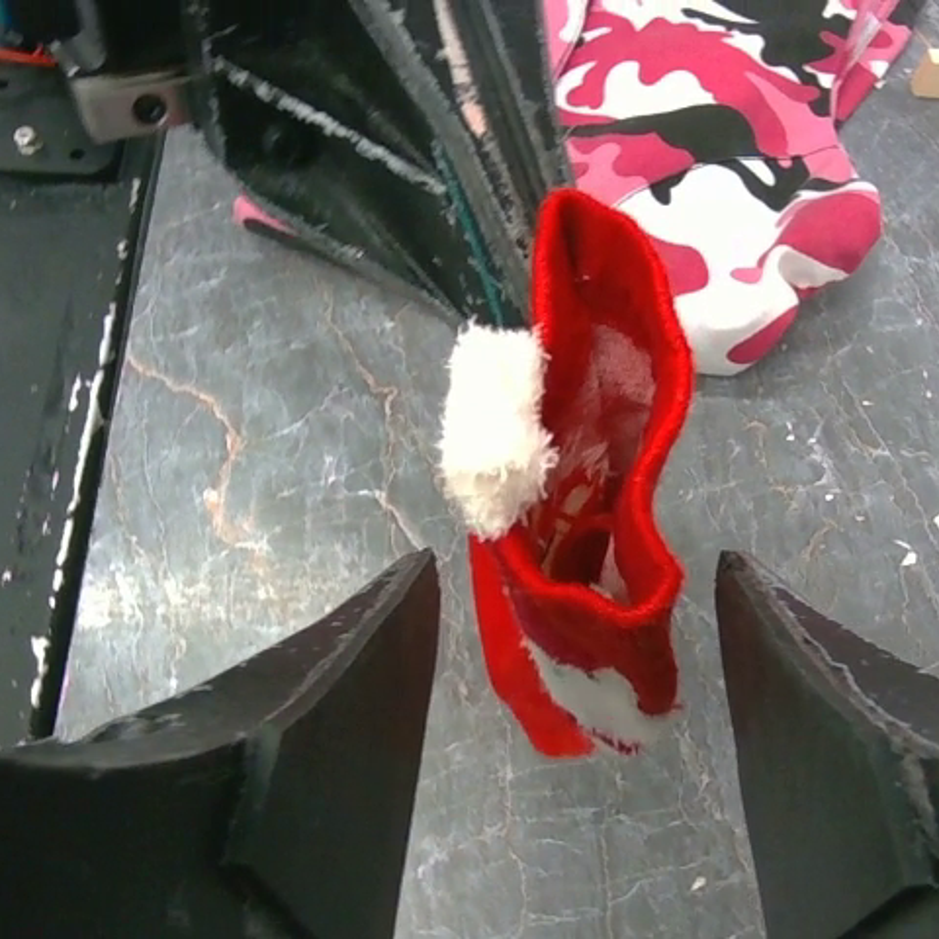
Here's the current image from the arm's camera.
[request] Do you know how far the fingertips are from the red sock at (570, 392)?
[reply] It measures 4.1 cm.
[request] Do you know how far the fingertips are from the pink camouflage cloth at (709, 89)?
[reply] It measures 32.8 cm.
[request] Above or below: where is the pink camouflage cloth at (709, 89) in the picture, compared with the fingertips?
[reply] In the picture, the pink camouflage cloth at (709, 89) is above the fingertips.
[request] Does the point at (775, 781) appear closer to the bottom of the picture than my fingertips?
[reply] Yes.
